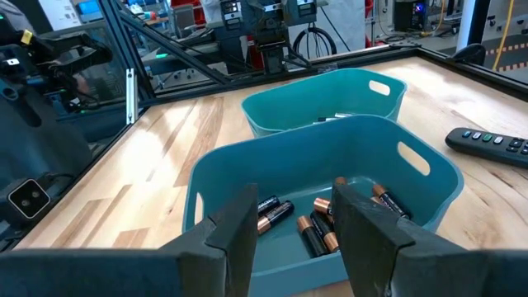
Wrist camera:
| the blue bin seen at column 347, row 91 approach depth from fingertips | 13.7in. |
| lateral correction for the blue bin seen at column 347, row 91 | Right. |
